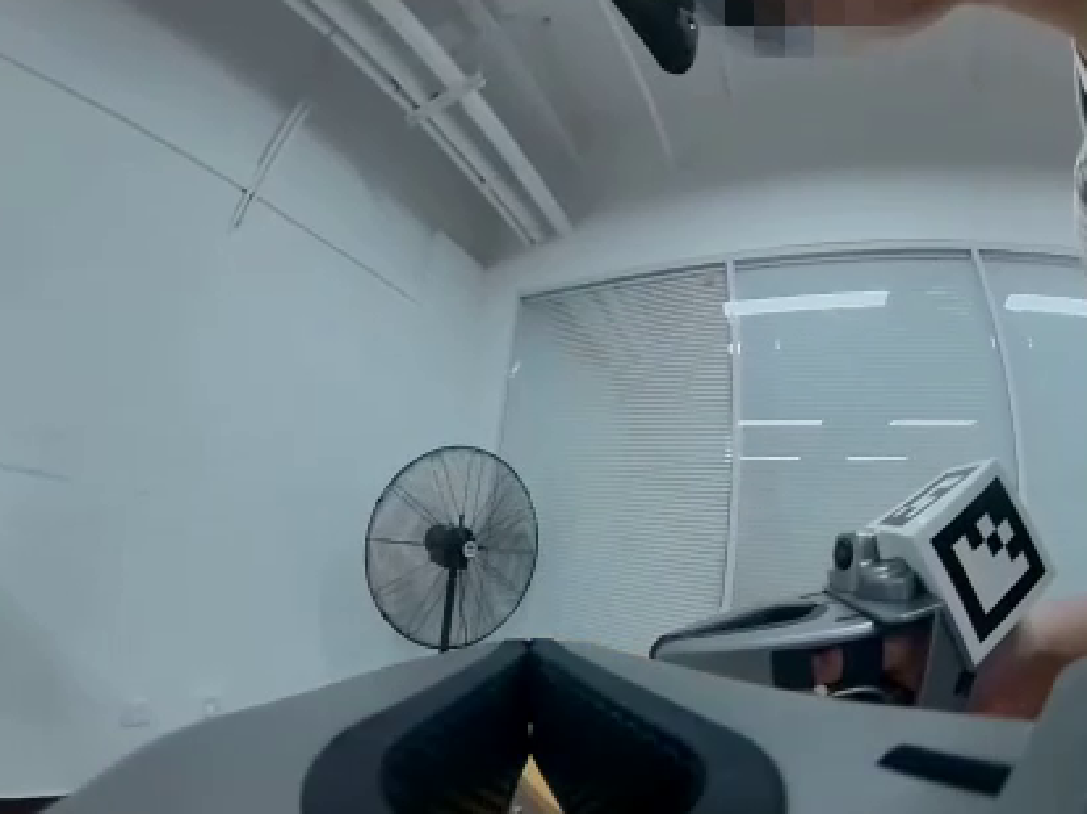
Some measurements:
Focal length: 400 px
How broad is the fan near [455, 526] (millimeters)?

660 millimeters

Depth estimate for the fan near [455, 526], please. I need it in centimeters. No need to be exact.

158 centimeters

